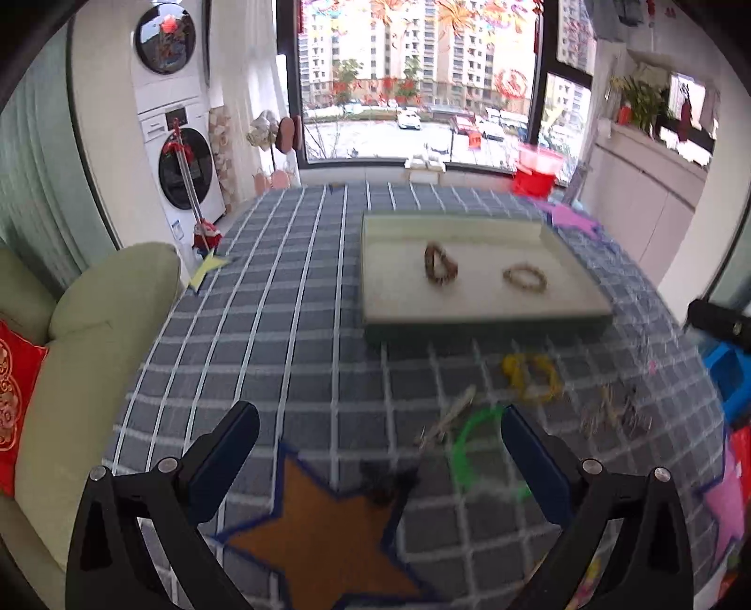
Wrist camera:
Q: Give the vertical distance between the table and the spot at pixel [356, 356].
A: Its height is 0 millimetres.
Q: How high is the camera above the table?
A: The camera is at 207 millimetres.
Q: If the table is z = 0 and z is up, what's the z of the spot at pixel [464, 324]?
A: Its height is 28 millimetres.
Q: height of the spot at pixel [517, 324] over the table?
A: Its height is 25 millimetres.
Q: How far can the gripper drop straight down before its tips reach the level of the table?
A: The drop is 88 millimetres.
